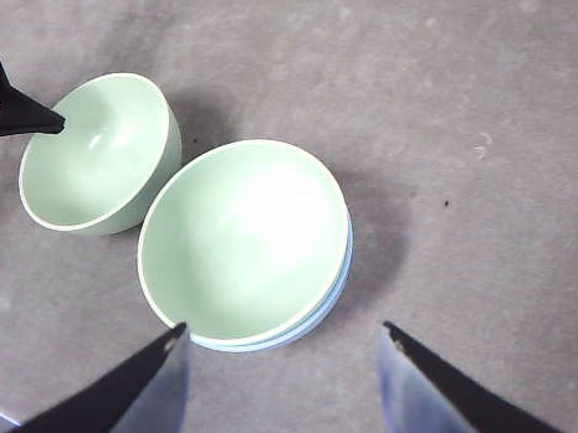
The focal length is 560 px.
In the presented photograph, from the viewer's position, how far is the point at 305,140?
0.45m

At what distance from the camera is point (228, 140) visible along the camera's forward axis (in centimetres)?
46.6

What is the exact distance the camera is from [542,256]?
1.165 feet

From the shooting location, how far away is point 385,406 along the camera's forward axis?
0.12 m

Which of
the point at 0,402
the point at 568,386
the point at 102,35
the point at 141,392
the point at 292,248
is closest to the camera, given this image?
the point at 141,392

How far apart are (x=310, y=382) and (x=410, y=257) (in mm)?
107

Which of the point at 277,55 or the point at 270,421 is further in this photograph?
the point at 277,55

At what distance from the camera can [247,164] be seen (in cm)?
38.0

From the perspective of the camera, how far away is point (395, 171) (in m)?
0.41

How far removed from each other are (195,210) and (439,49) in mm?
232

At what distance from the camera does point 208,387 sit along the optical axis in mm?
376

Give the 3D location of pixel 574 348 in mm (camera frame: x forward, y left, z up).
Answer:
(327, -166, -77)

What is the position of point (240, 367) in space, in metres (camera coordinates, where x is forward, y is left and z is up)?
(0.376, 0.033, -0.103)

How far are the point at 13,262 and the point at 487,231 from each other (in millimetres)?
375

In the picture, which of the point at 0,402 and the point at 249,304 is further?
the point at 0,402

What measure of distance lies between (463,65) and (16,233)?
0.39m

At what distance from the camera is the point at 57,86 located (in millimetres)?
551

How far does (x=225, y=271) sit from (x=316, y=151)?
0.12 metres

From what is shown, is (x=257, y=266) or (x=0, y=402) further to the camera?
(x=0, y=402)

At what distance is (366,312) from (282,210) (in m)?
0.09

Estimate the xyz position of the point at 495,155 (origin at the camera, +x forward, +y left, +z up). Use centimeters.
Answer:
(39.3, -14.4, 4.2)

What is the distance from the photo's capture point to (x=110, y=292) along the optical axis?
43.0 cm

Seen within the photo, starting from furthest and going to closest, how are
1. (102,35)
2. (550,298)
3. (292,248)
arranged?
(102,35)
(292,248)
(550,298)
